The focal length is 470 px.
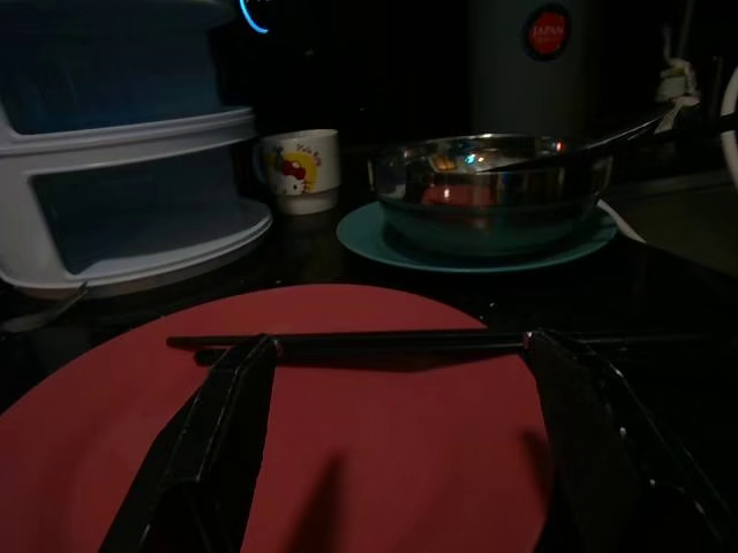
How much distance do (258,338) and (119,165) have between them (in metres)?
0.278

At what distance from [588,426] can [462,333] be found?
0.133 meters

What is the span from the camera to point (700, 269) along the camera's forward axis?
11.63 inches

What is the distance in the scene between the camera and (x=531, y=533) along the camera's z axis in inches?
4.90

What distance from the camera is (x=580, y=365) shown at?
85 mm

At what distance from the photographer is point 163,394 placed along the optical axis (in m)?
0.222

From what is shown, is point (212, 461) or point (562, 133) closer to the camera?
point (212, 461)

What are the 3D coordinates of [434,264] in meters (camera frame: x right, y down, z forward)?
(0.040, -0.003, 0.315)

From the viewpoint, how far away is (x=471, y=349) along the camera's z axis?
0.684 feet

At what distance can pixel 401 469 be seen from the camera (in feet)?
0.548

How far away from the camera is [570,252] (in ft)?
1.010

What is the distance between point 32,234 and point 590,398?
376mm

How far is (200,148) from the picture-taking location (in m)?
0.349

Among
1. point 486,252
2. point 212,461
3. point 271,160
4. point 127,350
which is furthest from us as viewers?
point 271,160

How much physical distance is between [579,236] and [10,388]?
1.163 feet

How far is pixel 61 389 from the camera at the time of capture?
21.1cm

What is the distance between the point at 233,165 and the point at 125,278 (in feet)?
0.653

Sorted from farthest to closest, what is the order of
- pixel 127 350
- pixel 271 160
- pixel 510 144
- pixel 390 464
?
pixel 271 160, pixel 510 144, pixel 127 350, pixel 390 464

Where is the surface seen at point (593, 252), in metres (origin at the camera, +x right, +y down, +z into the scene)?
(0.155, -0.011, 0.331)

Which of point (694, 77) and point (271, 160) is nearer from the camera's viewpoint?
point (271, 160)

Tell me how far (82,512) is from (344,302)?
155mm

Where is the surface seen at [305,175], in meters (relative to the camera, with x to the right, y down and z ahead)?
(-0.072, -0.096, 0.481)
